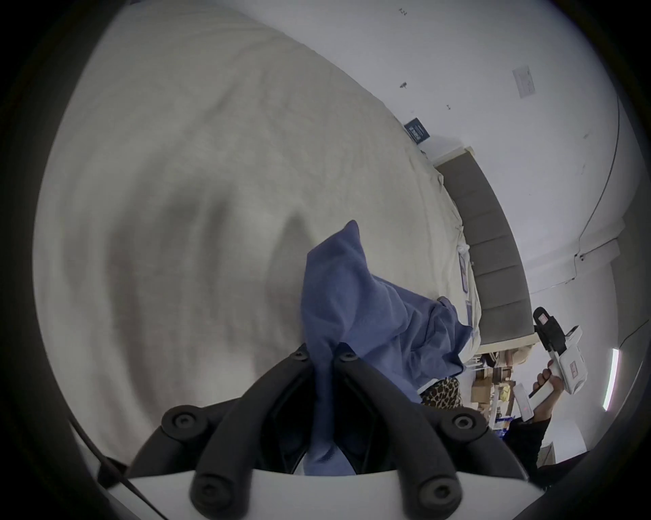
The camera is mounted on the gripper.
What's the depth of the spot at pixel <269, 98> in this frame (cm)? A rough figure will do. Say it as you would aloud.
Answer: Nineteen centimetres.
In this picture, how far from the camera is the spot at pixel <420, 232> (cm)? A rough figure will do. Say it as you would aloud.
Answer: Forty-two centimetres.
closer one? the spot at pixel <222, 364> / the spot at pixel <262, 347>
Answer: The spot at pixel <222, 364>.
The spot at pixel <164, 185> is it farther from camera than the spot at pixel <333, 96>? Reply YES or NO.
Answer: NO.
What's the depth to the spot at pixel <403, 99> (cm)? A rough figure will do. Say it as you would aloud.
Answer: Seventy-five centimetres.
Find the distance between the spot at pixel <420, 232> and the spot at pixel <269, 98>. (Unit: cm) A rough figure will do. Say it as you would aloud.
Answer: Forty-one centimetres.
